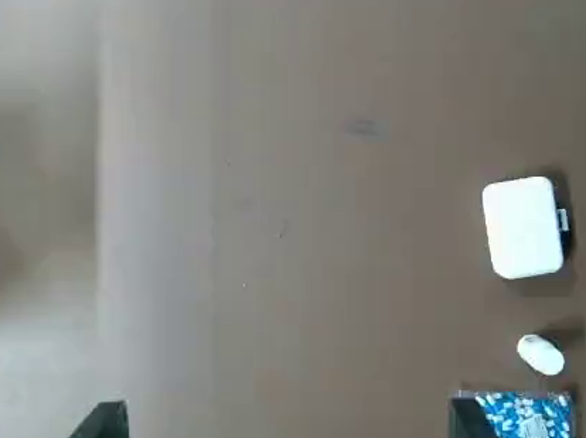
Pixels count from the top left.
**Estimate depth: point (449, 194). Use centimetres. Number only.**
62.3

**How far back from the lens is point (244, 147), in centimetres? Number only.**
63.3

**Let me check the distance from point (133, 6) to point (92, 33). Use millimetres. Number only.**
56

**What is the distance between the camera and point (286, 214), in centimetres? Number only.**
63.4

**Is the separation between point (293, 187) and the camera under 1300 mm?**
yes

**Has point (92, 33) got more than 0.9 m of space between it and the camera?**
no

